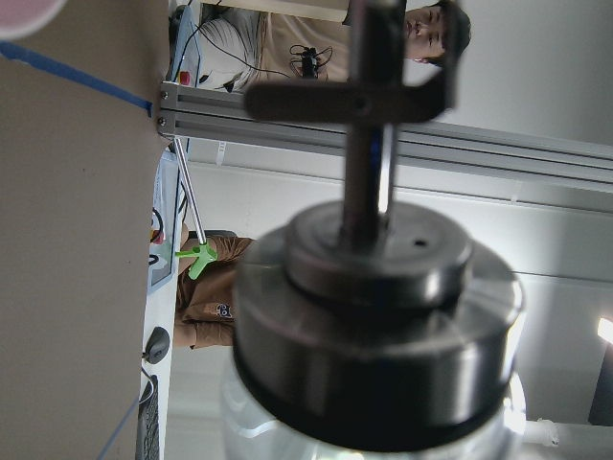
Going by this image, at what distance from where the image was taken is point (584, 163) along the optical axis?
59.0cm

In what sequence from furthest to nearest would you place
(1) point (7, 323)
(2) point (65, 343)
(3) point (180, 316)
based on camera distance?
(3) point (180, 316)
(2) point (65, 343)
(1) point (7, 323)

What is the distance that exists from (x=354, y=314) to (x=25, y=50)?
0.896 ft

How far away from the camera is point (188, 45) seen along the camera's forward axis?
99.7cm

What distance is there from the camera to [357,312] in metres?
0.15

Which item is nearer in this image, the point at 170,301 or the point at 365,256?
the point at 365,256

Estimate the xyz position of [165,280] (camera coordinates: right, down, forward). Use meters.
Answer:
(-0.327, 0.119, 1.016)

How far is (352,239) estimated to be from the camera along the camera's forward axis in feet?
0.54

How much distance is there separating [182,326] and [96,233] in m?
1.41

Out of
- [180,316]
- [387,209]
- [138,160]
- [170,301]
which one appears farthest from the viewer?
[180,316]

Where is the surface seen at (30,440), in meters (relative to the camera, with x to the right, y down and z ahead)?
(-0.214, 0.163, 0.339)

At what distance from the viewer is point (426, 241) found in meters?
0.16

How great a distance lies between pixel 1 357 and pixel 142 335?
336mm

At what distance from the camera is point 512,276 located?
0.17 m

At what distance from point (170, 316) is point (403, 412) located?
121.6 centimetres

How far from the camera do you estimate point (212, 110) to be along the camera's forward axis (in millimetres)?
558

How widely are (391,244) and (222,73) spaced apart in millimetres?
1382

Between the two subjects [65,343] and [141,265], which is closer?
[65,343]

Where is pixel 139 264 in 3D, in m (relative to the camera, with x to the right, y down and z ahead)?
(-0.218, 0.046, 0.573)

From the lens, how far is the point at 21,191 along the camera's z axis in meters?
0.29

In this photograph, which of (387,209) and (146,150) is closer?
(387,209)

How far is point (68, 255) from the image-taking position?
1.213ft

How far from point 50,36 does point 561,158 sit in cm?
59.2
